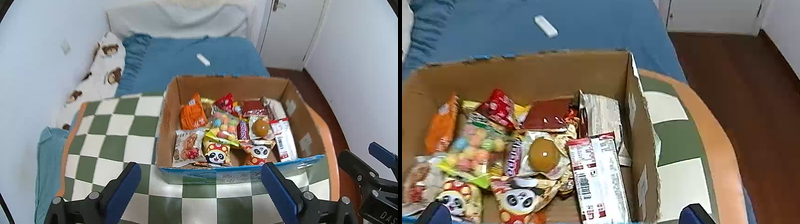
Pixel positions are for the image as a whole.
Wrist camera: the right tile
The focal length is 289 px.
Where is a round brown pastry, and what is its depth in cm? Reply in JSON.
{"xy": [544, 154], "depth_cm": 31.8}
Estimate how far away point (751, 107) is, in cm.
137.1
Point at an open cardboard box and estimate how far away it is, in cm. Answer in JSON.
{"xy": [520, 64], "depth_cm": 38.8}
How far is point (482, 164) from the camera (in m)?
0.318
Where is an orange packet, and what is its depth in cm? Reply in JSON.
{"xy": [443, 125], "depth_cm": 38.0}
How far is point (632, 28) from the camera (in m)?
1.093
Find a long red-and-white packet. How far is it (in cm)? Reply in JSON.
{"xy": [601, 181], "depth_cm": 30.9}
